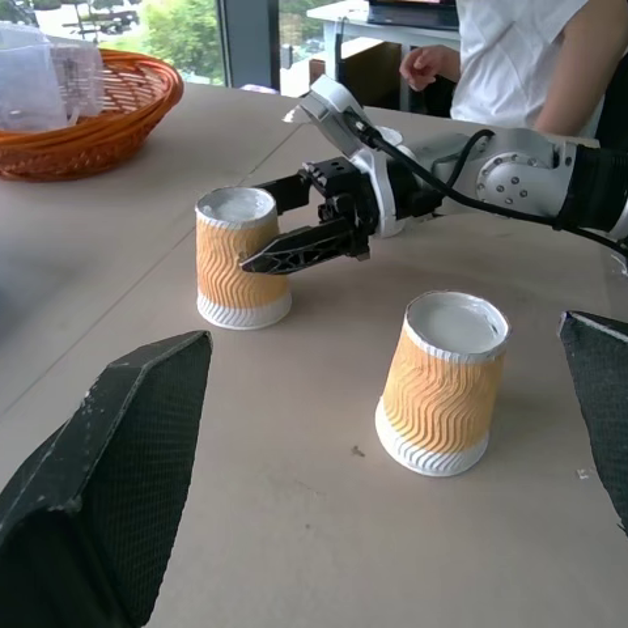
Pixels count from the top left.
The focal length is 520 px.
the cups at x=438, y=381 width, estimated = 0.058m
the person at x=517, y=51 depth from viewpoint = 0.870m
approx. length of the cups at x=438, y=381 = 0.102m
